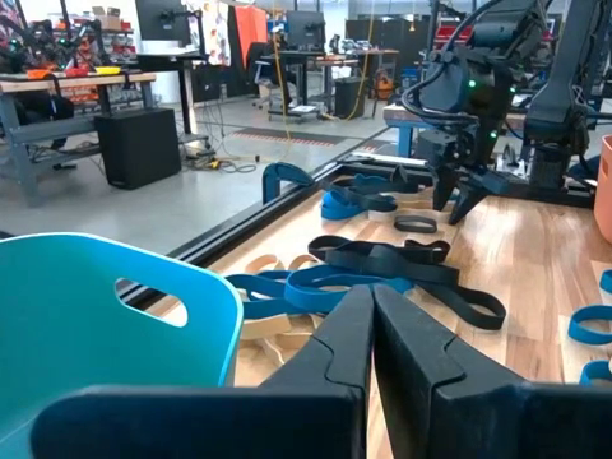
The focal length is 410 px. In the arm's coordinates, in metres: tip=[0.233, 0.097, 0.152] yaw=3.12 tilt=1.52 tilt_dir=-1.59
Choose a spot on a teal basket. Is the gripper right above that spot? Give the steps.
Teal basket: at (35, 333)
Where the gripper would land: below the picture
Gap right in the picture ≈ -0.207 m
Gap up in the picture ≈ 0.125 m
Picture right, in the arm's axes = (cos(yaw), sin(yaw)) = (cos(3.12), sin(3.12)) = (-1.000, 0.022)
Picture up, in the arm's axes = (-sin(yaw), cos(yaw)) = (-0.022, -1.000)
Move = gap right × picture right + gap up × picture up = -0.207 × (-1.000, 0.022) + 0.125 × (-0.022, -1.000) = (0.204, -0.130) m
New position = tip + move = (0.233, 0.097) + (0.204, -0.130) = (0.437, -0.033) m
Length of the move = √(0.204² + (-0.130)²) = 0.242 m
Lined up (within 0.02 m)? 0.242 ≥ 0.02, so no
